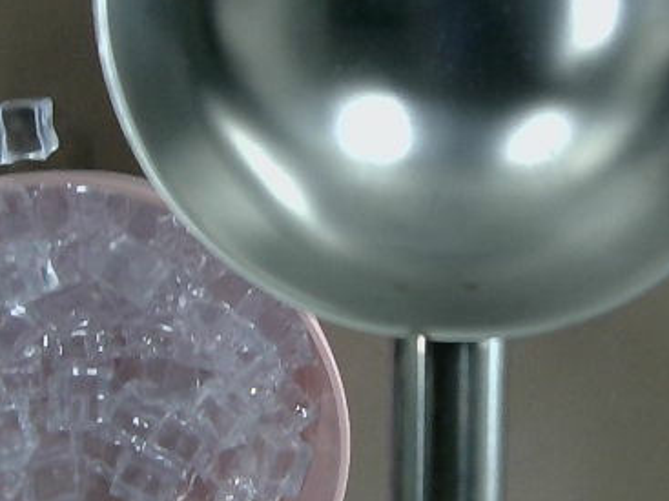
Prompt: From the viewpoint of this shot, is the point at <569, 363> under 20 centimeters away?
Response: no

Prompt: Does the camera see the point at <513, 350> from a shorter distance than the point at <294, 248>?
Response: no

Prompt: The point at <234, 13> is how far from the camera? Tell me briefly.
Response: Roughly 13.7 centimeters from the viewpoint.

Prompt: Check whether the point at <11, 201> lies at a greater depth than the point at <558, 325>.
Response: yes

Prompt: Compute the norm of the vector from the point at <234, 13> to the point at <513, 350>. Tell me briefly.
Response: Best guess: 29.3 centimeters.

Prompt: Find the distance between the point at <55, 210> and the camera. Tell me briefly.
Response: Roughly 30.1 centimeters.

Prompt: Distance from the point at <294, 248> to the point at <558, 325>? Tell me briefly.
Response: Just about 4.0 centimeters.

